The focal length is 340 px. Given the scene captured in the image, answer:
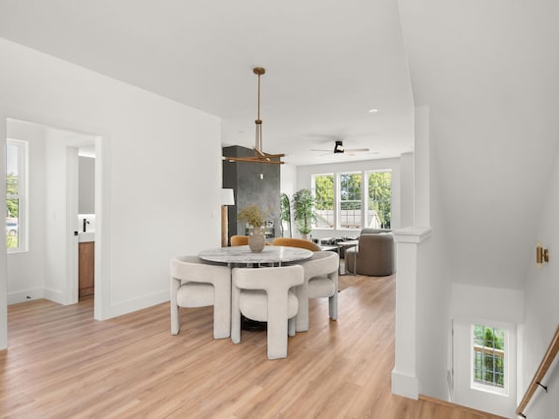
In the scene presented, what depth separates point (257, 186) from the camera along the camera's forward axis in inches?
317

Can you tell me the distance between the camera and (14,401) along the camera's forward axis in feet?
7.20

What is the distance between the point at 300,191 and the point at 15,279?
728cm

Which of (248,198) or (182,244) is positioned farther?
(248,198)

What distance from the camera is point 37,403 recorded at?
2.17 meters

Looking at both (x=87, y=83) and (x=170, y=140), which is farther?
(x=170, y=140)

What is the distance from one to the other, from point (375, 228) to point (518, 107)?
6105mm

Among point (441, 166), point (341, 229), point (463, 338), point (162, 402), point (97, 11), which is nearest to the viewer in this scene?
point (162, 402)

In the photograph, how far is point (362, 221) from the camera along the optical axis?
9.78 meters

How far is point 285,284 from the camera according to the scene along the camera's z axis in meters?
2.86

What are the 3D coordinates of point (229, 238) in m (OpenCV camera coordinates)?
(-1.07, 0.63, 7.41)

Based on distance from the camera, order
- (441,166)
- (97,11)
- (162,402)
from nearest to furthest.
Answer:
(162,402), (97,11), (441,166)

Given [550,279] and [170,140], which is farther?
[170,140]

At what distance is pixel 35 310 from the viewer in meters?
4.18

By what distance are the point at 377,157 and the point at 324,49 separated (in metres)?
6.44

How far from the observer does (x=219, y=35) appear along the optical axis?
2.94 meters

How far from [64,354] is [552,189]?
4.31 m

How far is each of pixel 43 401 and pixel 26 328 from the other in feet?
5.75

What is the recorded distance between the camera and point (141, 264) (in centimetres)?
422

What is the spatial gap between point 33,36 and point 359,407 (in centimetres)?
386

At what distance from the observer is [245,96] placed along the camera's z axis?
4.46 meters

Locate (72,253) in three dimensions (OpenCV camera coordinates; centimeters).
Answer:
(-268, 57, 452)

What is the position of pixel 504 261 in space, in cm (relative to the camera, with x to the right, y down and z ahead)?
(255, 59, 386)
